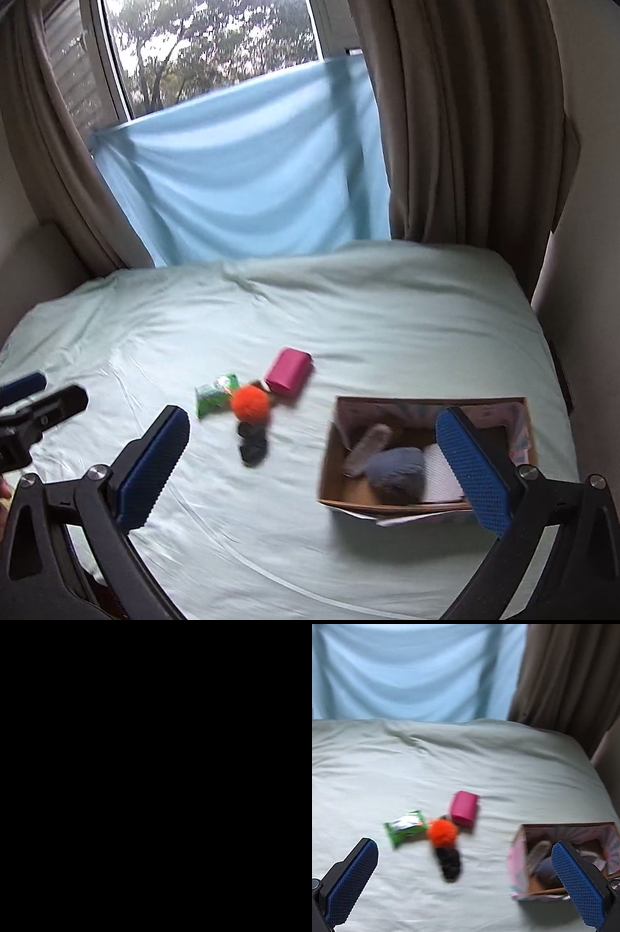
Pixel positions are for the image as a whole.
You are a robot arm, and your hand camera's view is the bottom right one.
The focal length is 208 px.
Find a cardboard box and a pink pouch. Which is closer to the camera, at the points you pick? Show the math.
Cardboard box: at (514, 869), depth ~ 46.4 cm
Pink pouch: at (464, 807), depth ~ 57.3 cm
Compare the depths: 46.4 < 57.3
Closer: cardboard box
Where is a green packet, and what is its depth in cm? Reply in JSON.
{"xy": [405, 827], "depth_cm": 51.2}
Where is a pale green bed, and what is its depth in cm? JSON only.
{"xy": [365, 778], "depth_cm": 64.3}
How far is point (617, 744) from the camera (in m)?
0.82
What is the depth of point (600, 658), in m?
0.69
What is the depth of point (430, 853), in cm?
51.0
